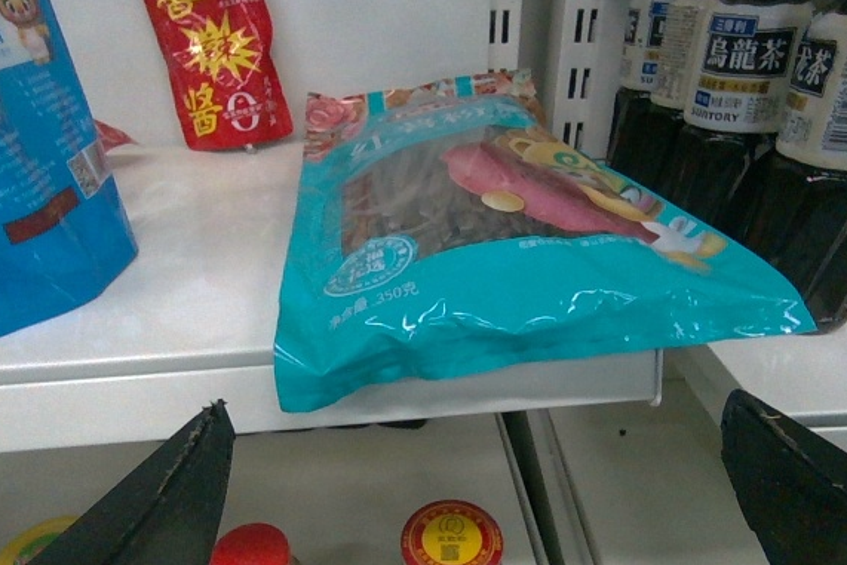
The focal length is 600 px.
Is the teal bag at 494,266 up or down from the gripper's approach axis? It's down in the gripper's frame.
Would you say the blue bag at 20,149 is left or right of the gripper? Left, that's it.
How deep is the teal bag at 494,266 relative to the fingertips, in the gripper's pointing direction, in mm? Roughly 137 millimeters ahead of the tips.
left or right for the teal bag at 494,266 From what I can see, right.
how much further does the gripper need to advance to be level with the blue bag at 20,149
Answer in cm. Around 18 centimeters forward.
